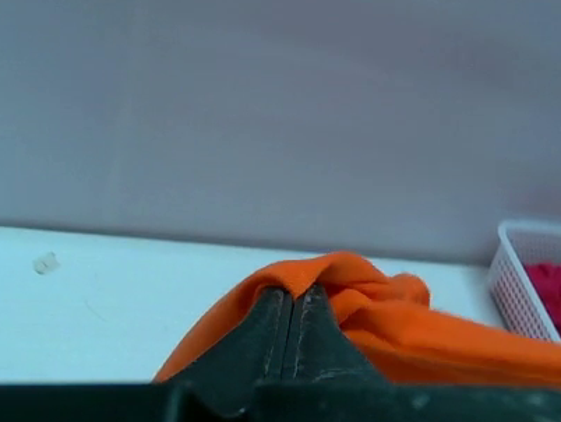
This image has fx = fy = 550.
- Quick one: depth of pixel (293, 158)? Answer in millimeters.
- approx. 676 mm
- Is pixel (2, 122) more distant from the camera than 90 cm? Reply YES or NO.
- NO
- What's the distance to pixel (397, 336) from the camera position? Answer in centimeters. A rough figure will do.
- approx. 14 cm
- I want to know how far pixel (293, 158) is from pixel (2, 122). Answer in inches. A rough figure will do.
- approx. 12 in
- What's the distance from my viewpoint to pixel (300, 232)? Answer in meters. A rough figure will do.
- approx. 0.78 m
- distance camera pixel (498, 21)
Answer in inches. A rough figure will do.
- approx. 23 in
